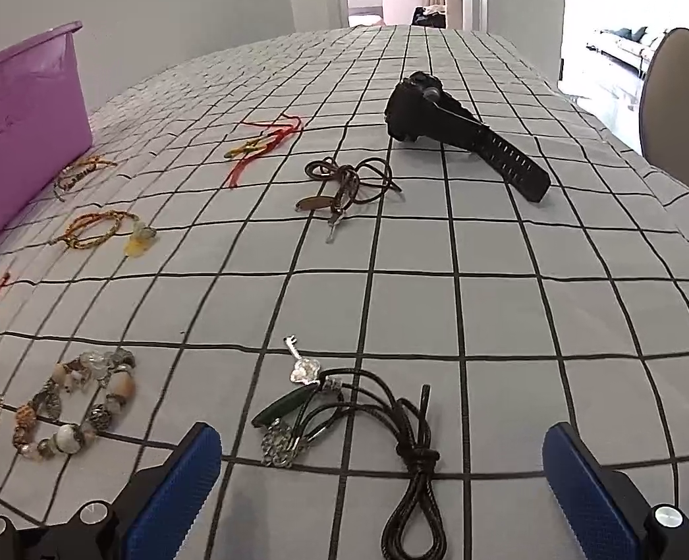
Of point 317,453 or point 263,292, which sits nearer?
point 317,453

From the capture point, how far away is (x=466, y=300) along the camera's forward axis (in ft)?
0.54

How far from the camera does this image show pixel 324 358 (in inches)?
5.96

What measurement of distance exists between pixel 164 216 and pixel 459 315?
0.20m

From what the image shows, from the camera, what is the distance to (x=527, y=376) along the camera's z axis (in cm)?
13.3

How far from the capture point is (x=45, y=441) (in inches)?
5.05

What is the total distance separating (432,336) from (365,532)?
0.08 m

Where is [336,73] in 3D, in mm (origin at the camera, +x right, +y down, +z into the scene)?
(-16, -290, 516)

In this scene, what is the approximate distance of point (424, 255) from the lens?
190mm

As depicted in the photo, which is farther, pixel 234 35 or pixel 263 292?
pixel 234 35

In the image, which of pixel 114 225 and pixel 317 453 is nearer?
pixel 317 453

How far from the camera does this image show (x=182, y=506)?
8.2 centimetres

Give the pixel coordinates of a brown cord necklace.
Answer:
(348, 186)

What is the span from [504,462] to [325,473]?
57 mm

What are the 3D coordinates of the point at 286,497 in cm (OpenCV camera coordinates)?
(-1.9, 6.6, 11.1)

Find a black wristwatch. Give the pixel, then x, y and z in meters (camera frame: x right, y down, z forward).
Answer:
(466, 136), at (0.080, -0.099, 0.255)

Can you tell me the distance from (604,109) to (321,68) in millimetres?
3483

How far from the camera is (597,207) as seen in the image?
21.2 cm

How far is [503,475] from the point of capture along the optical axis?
10.7cm
